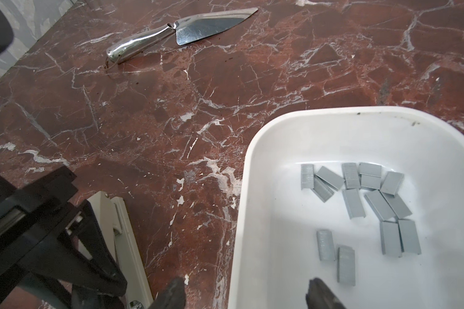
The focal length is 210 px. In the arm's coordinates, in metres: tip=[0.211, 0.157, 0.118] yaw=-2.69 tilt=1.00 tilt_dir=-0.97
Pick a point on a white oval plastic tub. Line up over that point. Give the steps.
White oval plastic tub: at (458, 297)
Going straight down, the gripper lands at: (268, 291)
Gap right in the picture ≈ 0.136 m
Gap up in the picture ≈ -0.005 m
Picture right, in the arm's axes = (cos(yaw), sin(yaw)) = (cos(-2.69), sin(-2.69)) = (-0.900, -0.436)
Picture up, in the arm's axes = (-sin(yaw), cos(yaw)) = (0.436, -0.900)
Move = gap right · picture right + gap up · picture up = 0.136 · (-0.900, -0.436) + (-0.005) · (0.436, -0.900) = (-0.125, -0.055) m
Goal = tip + move = (0.211, 0.157) + (-0.125, -0.055) = (0.086, 0.102) m
Length of the move = √((-0.125)² + (-0.055)²) = 0.137 m
Lined up before moving (within 0.02 m)? 0.137 ≥ 0.02, so no
